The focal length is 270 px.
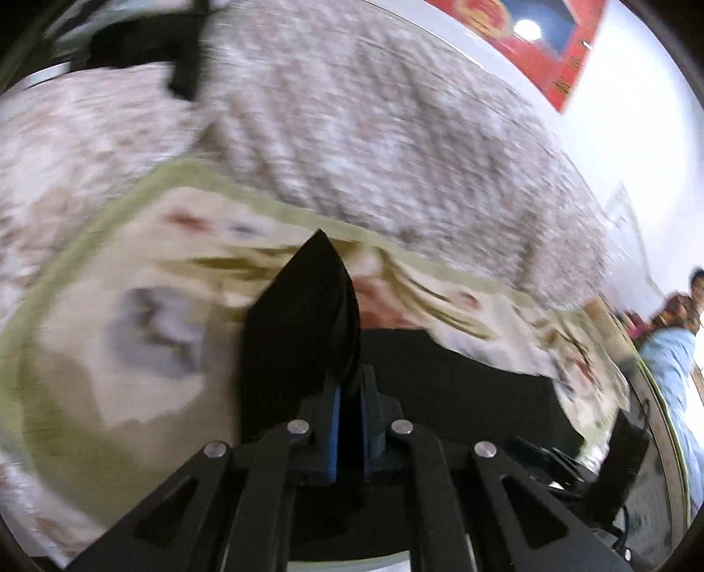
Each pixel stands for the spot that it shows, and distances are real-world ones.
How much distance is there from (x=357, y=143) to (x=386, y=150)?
0.061 m

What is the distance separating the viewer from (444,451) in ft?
0.229

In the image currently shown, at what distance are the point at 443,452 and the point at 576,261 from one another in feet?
3.356

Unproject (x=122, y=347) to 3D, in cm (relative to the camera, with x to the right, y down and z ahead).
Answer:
(-16.3, 3.3, 14.3)

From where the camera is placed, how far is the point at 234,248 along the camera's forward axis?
294 mm

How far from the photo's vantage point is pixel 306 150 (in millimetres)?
426

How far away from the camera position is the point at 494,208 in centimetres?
51.2

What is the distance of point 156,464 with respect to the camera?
110 mm

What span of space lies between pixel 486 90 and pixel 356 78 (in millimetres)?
276

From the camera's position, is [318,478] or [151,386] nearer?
[318,478]

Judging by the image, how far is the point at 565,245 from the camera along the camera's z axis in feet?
2.097

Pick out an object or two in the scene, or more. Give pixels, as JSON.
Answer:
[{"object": "pants", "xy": [304, 321]}, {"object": "blanket", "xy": [110, 352]}]

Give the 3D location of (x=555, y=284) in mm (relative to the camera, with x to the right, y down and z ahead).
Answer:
(726, -62, 748)

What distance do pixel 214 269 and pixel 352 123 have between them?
0.373 m

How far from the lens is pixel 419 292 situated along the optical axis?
434 millimetres

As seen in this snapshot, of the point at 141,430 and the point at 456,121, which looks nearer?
the point at 141,430

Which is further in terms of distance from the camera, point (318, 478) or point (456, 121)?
point (456, 121)

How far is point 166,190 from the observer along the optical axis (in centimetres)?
28.5
